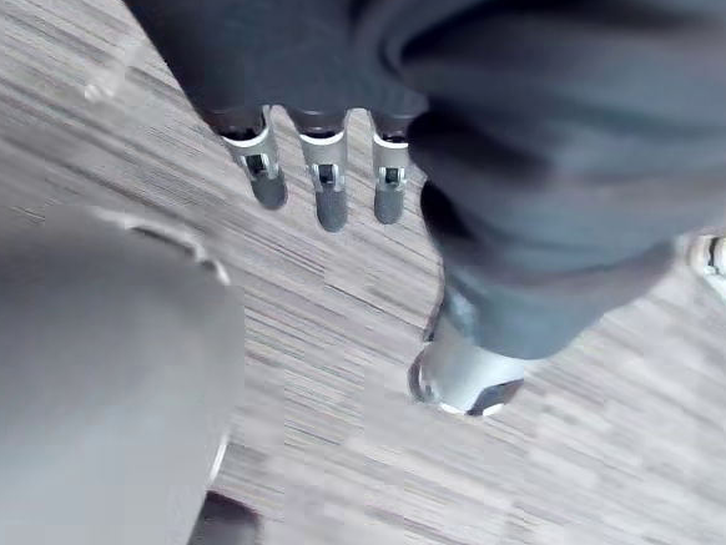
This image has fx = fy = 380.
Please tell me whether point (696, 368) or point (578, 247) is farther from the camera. Point (696, 368).
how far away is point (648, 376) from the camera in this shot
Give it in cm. About 77.1 cm.
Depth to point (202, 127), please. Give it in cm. About 57.7 cm.
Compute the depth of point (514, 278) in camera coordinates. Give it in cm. About 7.0 cm.
